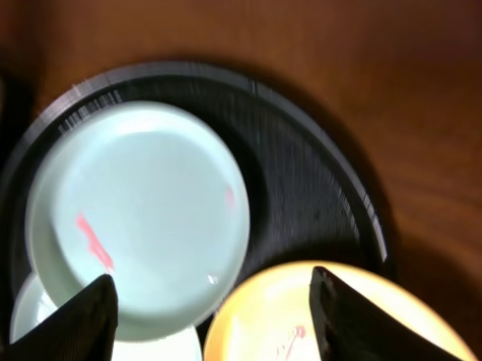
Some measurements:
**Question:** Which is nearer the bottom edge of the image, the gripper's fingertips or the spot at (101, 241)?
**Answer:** the gripper's fingertips

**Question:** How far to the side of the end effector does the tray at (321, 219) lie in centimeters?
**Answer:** 9.0cm to the right

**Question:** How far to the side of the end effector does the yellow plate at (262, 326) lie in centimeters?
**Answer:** 4.5cm to the right

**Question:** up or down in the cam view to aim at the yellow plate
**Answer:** down

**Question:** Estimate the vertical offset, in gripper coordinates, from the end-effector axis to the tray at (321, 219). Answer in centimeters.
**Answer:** 6.4cm down

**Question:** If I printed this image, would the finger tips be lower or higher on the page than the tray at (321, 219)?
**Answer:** lower

